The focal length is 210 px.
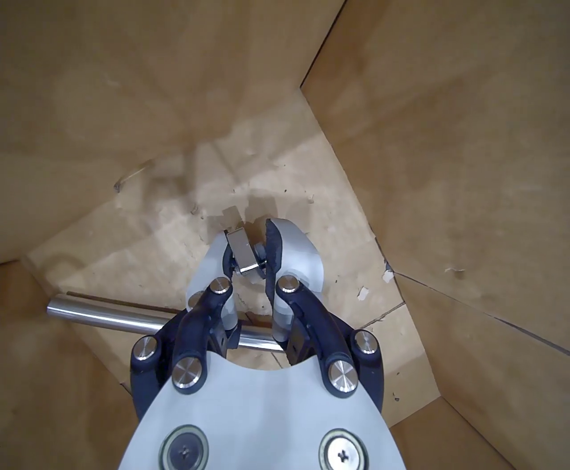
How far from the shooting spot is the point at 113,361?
0.519ft

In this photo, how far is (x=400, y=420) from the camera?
19.1cm

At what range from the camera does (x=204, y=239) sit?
148 millimetres

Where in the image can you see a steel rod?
(98, 314)

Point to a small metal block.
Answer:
(242,257)
